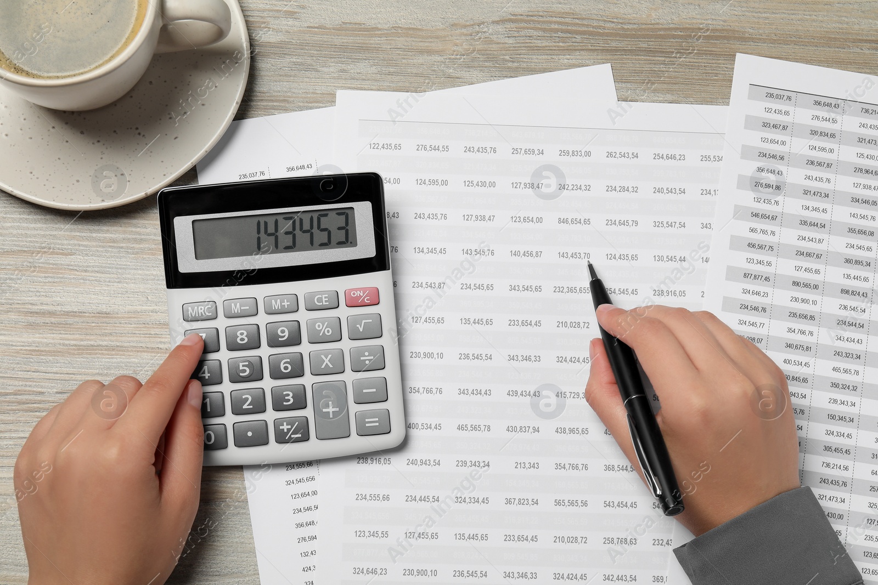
> Looking at this picture, how long is the black pen? Tell me briefly.
Around 0.134 m, longest side.
> The pen clip: how long? Tell me briefly.
About 0.043 m, I think.
> Is the calculator's width under 0.3 m?
yes
> I'm curious how wide the black pen is. Tell me briefly.
Roughly 0.012 m.
> What's the actual width across the pen clip? Tell me briefly.
About 0.004 m.
> Depth to the calculator, please. Tell me briefly.
The depth is 0.371 m.
